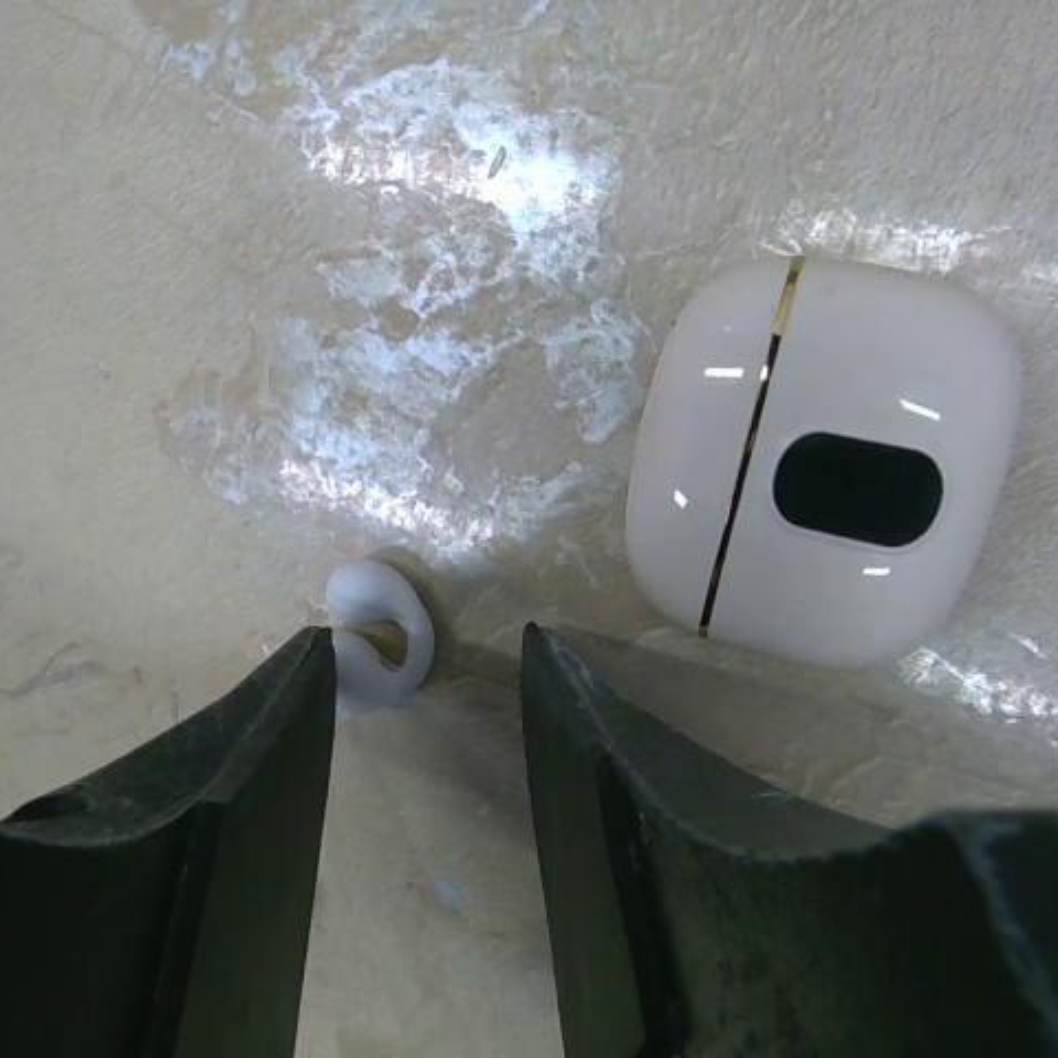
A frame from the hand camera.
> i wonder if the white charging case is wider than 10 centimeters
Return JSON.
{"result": false}
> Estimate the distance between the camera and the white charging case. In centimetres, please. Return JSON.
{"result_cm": 10.6}
